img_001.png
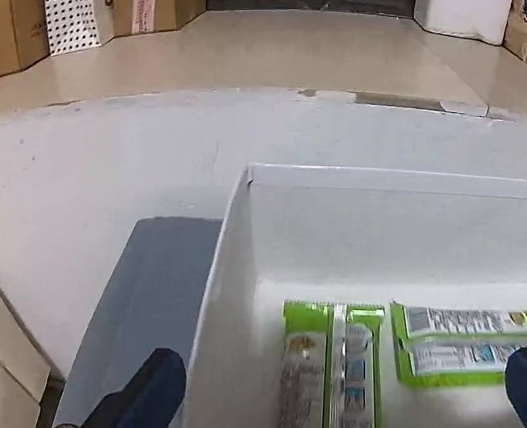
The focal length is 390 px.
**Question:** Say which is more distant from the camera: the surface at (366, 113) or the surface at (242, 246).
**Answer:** surface at (366, 113)

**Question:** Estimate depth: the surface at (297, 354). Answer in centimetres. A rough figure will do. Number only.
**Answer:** 26

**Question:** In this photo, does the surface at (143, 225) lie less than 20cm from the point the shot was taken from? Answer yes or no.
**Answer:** no

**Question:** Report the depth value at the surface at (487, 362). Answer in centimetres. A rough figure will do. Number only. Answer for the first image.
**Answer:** 24

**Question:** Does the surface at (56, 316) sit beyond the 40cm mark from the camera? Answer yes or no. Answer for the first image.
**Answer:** yes

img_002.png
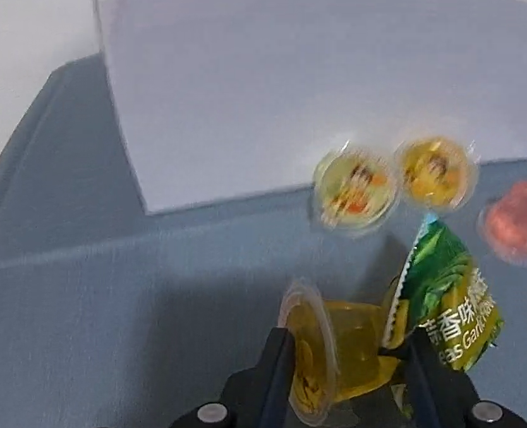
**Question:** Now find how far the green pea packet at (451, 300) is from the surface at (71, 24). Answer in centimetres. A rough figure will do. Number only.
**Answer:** 48

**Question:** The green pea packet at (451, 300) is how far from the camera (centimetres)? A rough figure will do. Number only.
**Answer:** 10

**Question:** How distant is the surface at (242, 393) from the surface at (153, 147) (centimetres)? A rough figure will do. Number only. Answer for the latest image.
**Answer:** 13

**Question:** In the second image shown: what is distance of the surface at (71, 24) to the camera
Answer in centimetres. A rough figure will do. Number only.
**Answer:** 39

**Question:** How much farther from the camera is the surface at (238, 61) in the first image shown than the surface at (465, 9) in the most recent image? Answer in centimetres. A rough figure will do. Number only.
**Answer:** 30

